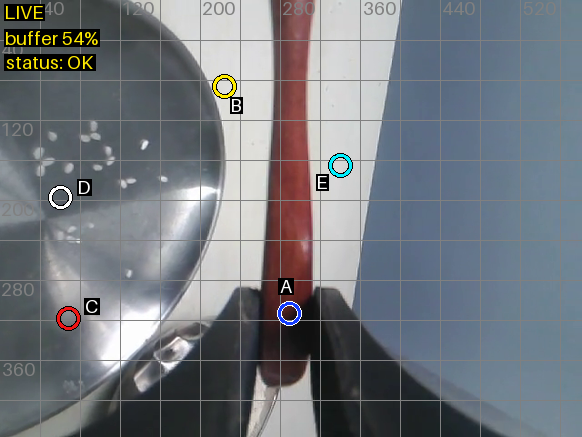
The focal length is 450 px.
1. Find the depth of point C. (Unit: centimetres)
22.9 centimetres
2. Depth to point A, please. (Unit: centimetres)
10.5 centimetres
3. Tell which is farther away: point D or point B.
point B
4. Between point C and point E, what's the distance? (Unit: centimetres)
31.2 centimetres
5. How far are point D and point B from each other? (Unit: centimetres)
11.7 centimetres
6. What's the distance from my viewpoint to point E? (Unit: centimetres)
47.5 centimetres
